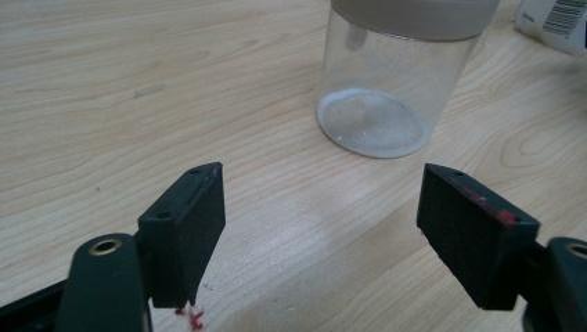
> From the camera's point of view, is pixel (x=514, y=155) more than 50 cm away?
No
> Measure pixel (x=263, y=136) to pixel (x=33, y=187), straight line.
12.7 cm
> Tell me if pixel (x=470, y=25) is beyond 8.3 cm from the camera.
Yes
